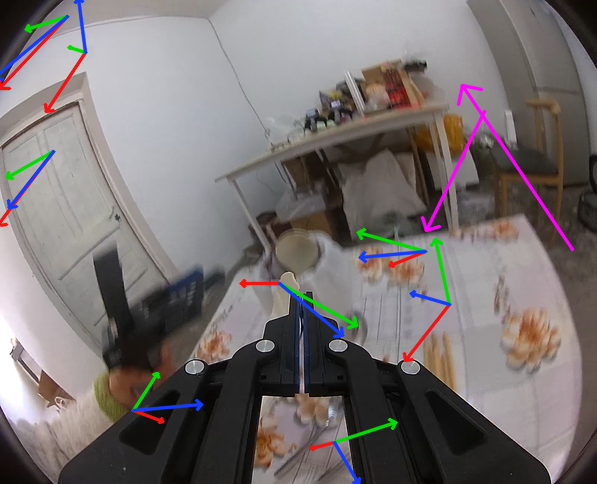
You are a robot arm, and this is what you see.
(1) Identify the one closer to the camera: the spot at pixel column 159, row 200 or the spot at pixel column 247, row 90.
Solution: the spot at pixel column 159, row 200
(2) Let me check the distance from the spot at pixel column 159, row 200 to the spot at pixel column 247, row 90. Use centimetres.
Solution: ~162 cm
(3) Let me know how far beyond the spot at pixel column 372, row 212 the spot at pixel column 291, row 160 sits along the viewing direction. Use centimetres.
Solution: ~34 cm
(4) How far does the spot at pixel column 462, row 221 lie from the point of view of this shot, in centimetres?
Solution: ~117 cm
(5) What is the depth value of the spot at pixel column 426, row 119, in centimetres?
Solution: ~67 cm
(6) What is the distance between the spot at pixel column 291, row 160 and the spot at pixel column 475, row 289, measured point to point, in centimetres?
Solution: ~169 cm
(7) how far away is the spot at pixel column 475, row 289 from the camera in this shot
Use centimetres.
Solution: ~30 cm
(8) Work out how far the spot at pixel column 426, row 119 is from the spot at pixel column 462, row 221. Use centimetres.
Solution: ~79 cm
